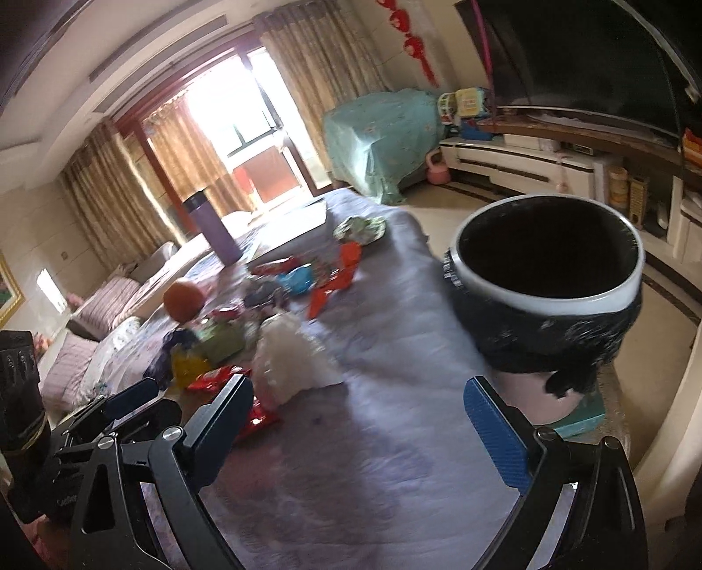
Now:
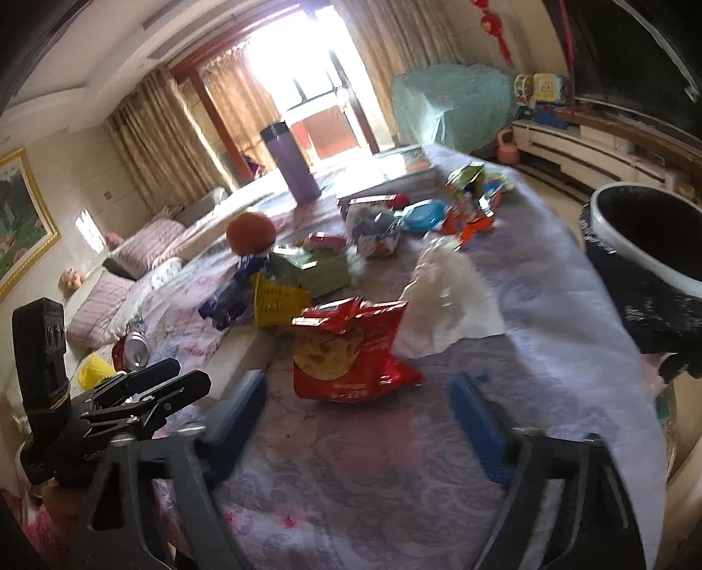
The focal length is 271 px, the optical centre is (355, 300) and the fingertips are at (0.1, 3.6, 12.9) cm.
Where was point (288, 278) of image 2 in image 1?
[197, 348]
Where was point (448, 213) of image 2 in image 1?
[319, 274]
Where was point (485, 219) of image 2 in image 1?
[339, 280]
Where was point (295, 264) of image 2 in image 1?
[200, 337]
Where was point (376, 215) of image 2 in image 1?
[258, 287]
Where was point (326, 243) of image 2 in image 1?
[223, 316]
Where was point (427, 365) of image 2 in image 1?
[283, 410]
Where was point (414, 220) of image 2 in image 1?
[292, 285]
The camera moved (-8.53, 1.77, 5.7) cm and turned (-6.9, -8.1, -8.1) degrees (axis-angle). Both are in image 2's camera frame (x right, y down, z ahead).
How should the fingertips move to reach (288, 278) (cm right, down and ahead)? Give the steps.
Same point in image 1: (197, 348)
Lens distortion: too large to triangulate
Depth by eye: about 25.0 cm
Right of the camera = (x - centre x) * depth / focal length = (288 - 355) * 25.0 / 271 = -6.2 cm
Down from the camera = (y - centre y) * depth / focal length = (278 - 300) * 25.0 / 271 = -2.0 cm
Offset = (right, down, depth) - fingertips = (-6.2, -2.0, 25.0) - (0.1, 3.6, 12.9) = (-6.3, -5.6, 12.1) cm
Would closing now pinch that exact spot? no
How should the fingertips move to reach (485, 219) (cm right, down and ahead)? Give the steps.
Same point in image 1: (339, 280)
Lens distortion: too large to triangulate
Depth by eye: about 20.9 cm
Right of the camera: about 11.3 cm
Down from the camera: about -7.0 cm
Offset = (right, down, depth) - fingertips = (11.3, -7.0, 20.9) - (0.1, 3.6, 12.9) = (11.2, -10.6, 8.0) cm
Would closing now pinch that exact spot? no
